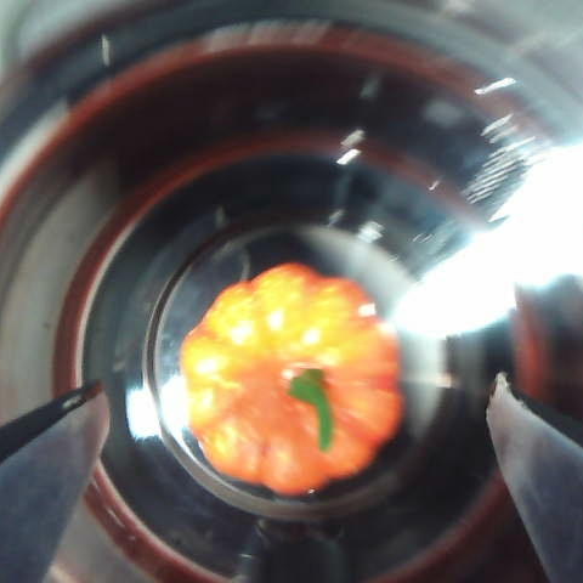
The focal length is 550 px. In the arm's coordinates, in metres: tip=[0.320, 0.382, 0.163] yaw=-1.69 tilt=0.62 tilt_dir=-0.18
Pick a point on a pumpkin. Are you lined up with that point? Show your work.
Pumpkin: pixel (290, 378)
Where the gripper would land, going straight down: (290, 405)
Offset right in the picture ≈ 0.000 m
Offset up in the picture ≈ 0.010 m
Picture right, in the arm's axes = (cos(yaw), sin(yaw)) = (cos(-1.69), sin(-1.69)) = (-0.119, -0.993)
Picture up, in the arm's axes = (-sin(yaw), cos(yaw)) = (0.993, -0.119)
Move = offset right × picture right + offset up × picture up = 0.000 × (-0.119, -0.993) + 0.010 × (0.993, -0.119) = (0.010, -0.001) m
New position = tip + move = (0.320, 0.382) + (0.010, -0.001) = (0.330, 0.381) m
Distance to move = √(0.010² + (-0.001)²) = 0.010 m
Lined up (within 0.02 m)? 0.010 < 0.02, so yes
